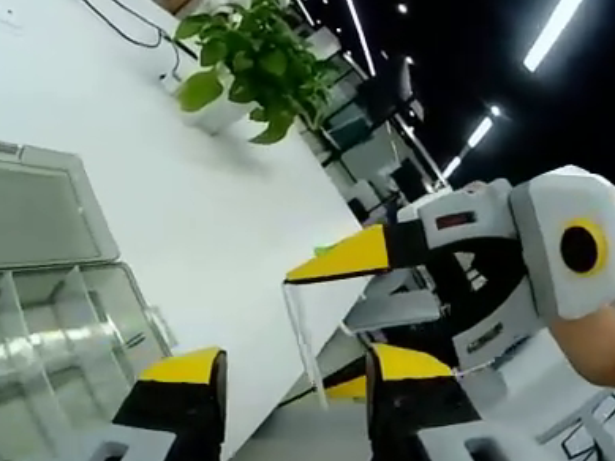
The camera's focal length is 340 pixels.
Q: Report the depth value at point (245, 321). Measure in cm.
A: About 40.7 centimetres
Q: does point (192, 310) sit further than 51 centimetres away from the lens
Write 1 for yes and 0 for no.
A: 0
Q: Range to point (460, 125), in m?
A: About 4.741 metres
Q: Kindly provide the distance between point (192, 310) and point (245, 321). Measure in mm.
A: About 91 millimetres
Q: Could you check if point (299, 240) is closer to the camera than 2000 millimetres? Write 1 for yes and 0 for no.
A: 1
